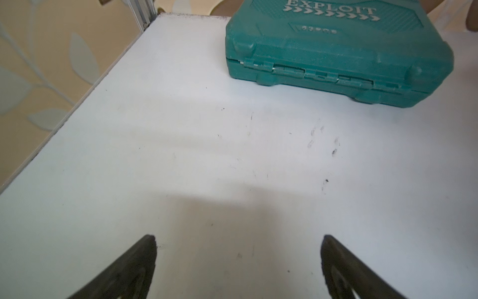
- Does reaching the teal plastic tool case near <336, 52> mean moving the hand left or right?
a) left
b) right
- b
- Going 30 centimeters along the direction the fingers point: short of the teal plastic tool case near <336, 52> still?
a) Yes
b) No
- b
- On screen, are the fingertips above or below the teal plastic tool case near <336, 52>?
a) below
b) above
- a
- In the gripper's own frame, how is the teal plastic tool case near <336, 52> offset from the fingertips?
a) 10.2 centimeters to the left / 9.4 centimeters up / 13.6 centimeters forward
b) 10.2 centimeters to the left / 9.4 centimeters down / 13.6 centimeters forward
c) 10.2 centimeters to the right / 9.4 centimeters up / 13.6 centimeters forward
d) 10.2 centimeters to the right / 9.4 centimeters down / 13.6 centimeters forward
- c
